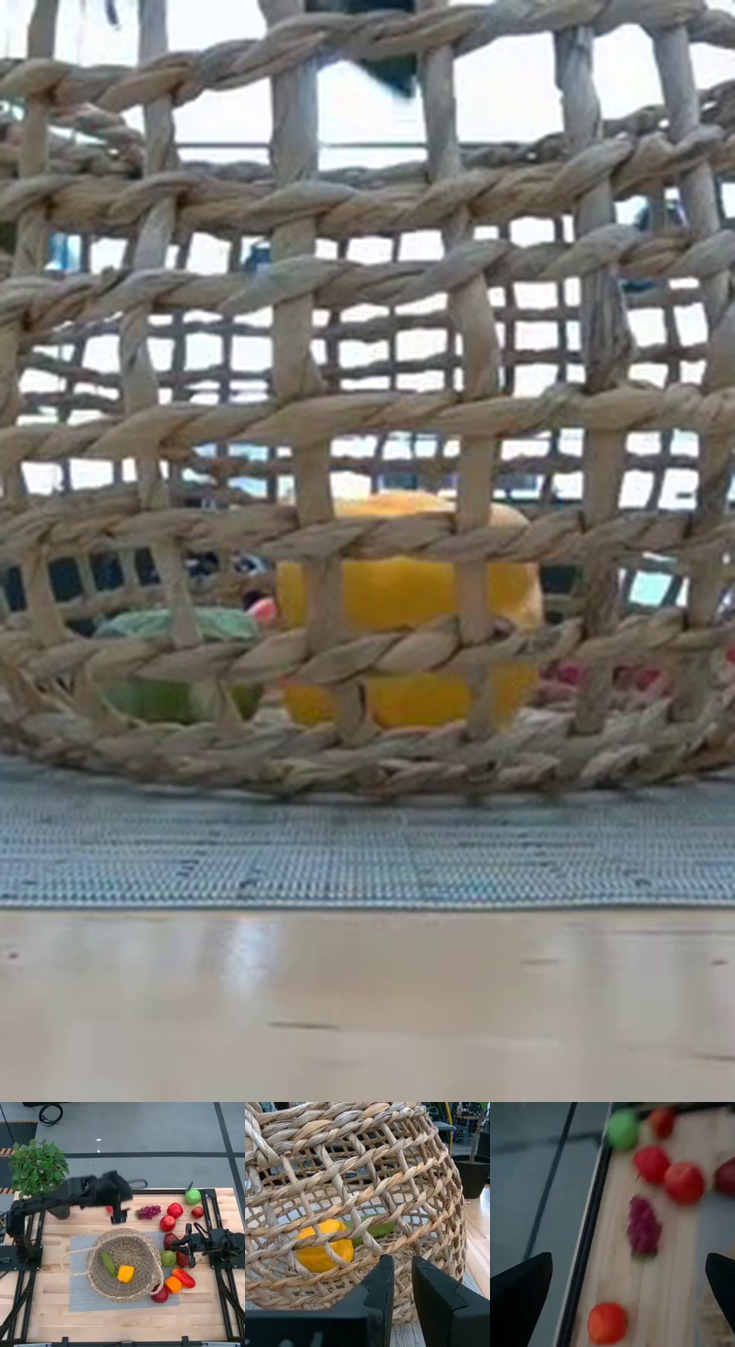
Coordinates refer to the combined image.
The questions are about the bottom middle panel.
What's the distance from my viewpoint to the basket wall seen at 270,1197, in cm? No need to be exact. 12 centimetres
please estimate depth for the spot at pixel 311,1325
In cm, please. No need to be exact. 4 centimetres
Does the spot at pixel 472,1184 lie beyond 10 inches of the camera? yes
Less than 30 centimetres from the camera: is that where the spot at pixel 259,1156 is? yes
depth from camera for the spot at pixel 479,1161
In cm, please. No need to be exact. 62 centimetres
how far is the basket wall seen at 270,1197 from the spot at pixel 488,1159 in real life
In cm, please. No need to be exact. 64 centimetres
